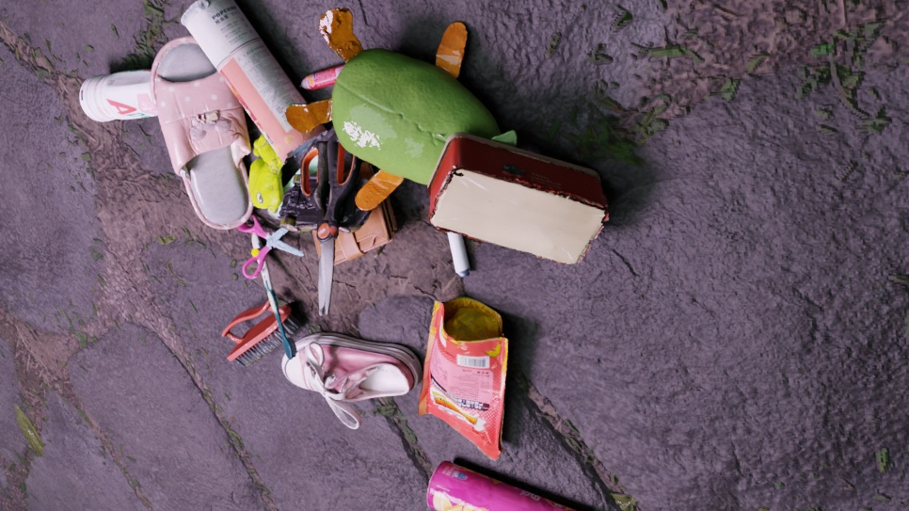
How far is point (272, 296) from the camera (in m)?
1.216
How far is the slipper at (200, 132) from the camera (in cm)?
114.5
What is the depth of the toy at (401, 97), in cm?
92.9
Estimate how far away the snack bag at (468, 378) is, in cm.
108.8
